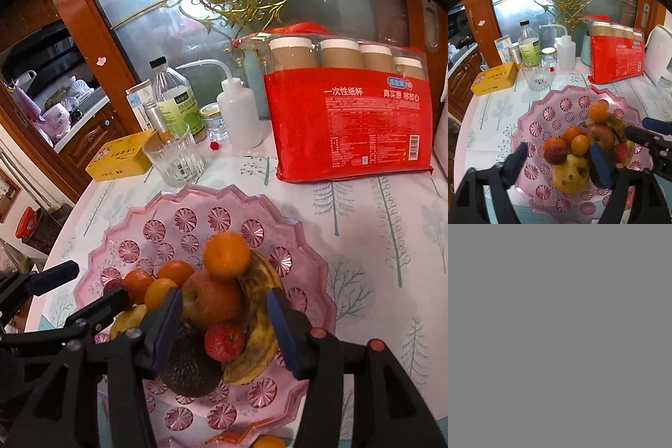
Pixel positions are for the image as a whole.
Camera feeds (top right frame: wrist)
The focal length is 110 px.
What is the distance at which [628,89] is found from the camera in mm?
318

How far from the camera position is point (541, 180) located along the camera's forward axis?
15.9 centimetres

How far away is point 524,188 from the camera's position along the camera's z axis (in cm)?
12.9

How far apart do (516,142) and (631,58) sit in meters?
0.418

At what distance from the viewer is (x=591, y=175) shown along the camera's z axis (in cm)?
15.0

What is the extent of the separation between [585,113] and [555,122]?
2.87 inches

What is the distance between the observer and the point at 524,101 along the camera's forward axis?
11.83 inches

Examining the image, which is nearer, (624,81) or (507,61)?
(624,81)

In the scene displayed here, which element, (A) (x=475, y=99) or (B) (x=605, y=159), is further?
(A) (x=475, y=99)

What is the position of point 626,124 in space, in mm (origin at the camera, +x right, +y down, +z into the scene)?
(137, 24, 186)

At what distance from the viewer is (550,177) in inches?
6.78

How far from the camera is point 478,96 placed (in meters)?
0.330

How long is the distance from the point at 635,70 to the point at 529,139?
428mm

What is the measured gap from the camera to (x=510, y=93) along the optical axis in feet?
1.056

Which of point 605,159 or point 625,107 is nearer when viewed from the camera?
point 605,159

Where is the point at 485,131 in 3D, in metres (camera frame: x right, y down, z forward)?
(-0.219, 0.054, 0.251)

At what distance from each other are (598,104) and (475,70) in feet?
5.132
